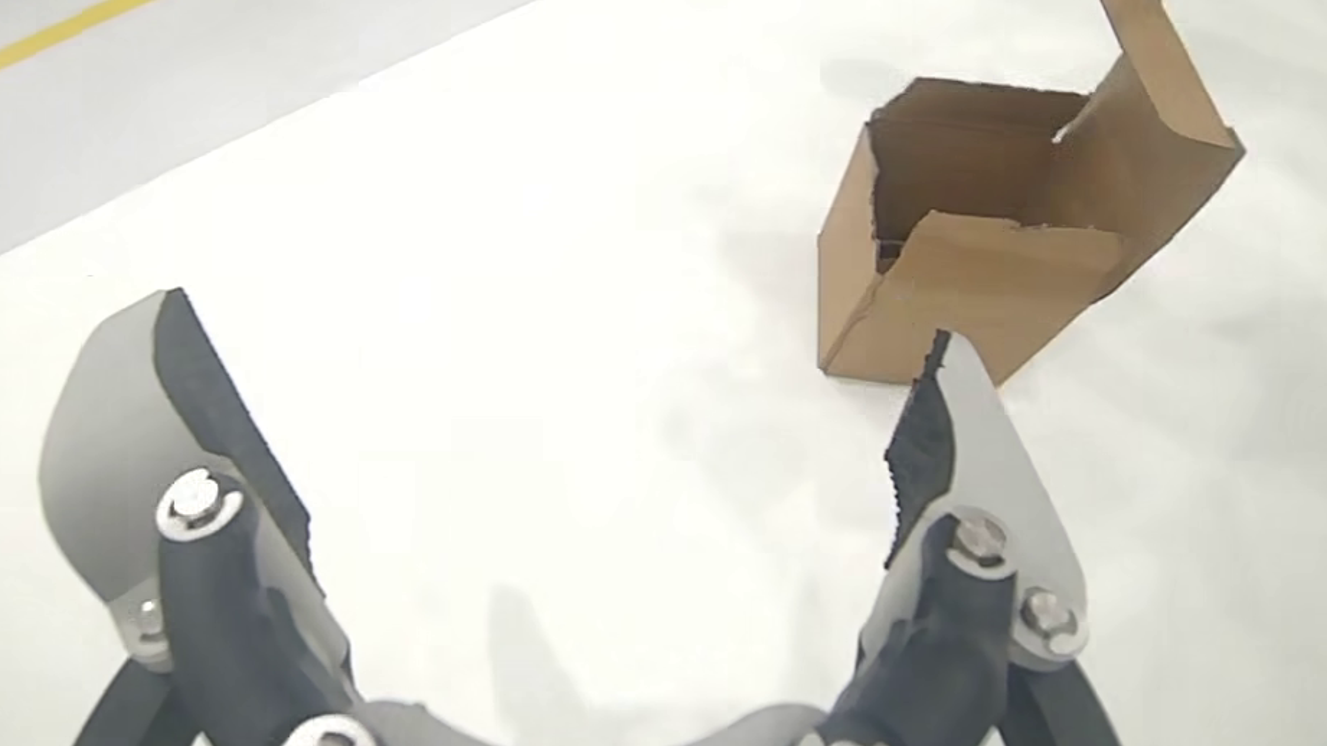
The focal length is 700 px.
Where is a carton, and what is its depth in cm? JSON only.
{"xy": [984, 190], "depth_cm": 30.4}
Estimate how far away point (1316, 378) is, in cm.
30.7
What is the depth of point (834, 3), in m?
0.452
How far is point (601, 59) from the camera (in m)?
0.431
